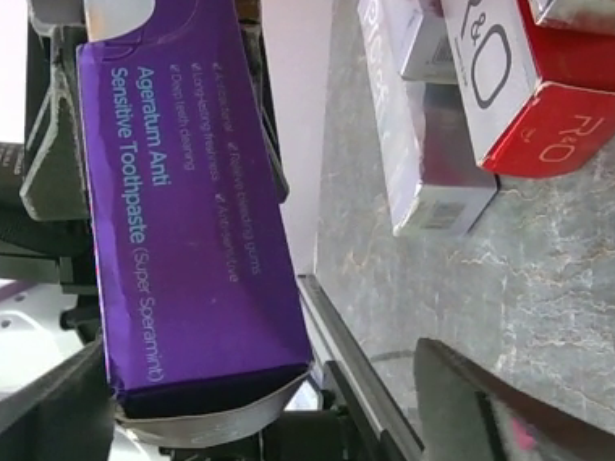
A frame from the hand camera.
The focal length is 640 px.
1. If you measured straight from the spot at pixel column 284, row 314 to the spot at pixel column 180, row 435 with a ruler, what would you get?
3.5 centimetres
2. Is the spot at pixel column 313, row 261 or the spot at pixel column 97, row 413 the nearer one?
the spot at pixel column 97, row 413
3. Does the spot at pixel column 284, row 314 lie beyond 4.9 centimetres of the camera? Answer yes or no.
yes
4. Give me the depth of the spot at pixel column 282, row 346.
11.2 centimetres
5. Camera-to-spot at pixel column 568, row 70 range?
19.2 centimetres
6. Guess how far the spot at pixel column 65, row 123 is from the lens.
16.9 centimetres
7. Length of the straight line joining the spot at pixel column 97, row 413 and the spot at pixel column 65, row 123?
8.3 centimetres
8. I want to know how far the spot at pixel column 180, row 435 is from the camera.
12.4 centimetres
